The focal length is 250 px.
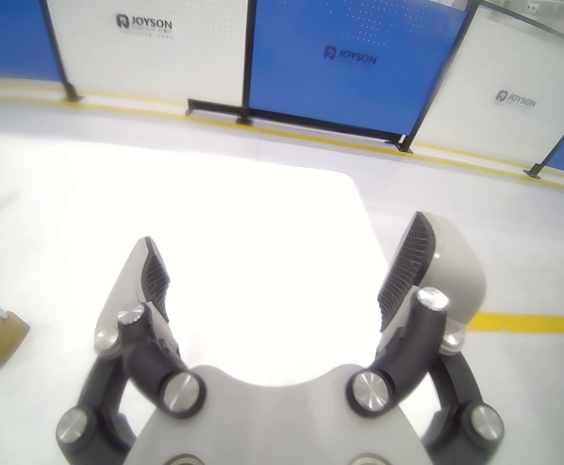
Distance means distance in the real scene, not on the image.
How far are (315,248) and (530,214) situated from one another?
247.7cm

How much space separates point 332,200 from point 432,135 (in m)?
2.314

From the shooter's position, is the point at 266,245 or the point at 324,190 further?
the point at 324,190

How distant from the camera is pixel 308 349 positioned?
0.906 feet

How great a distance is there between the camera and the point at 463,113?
2.036 meters

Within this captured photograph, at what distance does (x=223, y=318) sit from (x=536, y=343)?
5.156ft

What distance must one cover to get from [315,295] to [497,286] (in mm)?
1524

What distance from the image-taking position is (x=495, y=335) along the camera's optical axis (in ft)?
3.615

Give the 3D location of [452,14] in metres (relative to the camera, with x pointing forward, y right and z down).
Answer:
(1.539, 1.178, -1.502)

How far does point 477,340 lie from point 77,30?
307.6 cm

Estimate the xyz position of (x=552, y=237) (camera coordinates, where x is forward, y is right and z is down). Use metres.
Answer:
(1.718, 2.022, 0.042)

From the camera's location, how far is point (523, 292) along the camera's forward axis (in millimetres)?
1312

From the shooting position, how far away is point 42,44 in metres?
1.657

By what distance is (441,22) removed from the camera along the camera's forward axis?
5.163 ft

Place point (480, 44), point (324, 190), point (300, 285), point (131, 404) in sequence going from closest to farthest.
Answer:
point (131, 404), point (300, 285), point (324, 190), point (480, 44)

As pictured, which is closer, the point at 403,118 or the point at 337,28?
the point at 337,28

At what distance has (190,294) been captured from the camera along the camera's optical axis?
0.302m

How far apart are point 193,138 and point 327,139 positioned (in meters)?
1.120

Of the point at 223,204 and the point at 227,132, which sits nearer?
the point at 223,204

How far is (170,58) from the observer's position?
1760mm

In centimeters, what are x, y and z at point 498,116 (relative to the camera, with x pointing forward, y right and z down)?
(203.3, 190.4, -102.0)

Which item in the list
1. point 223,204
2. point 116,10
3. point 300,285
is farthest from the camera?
point 116,10

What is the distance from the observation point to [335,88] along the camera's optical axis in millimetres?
1902
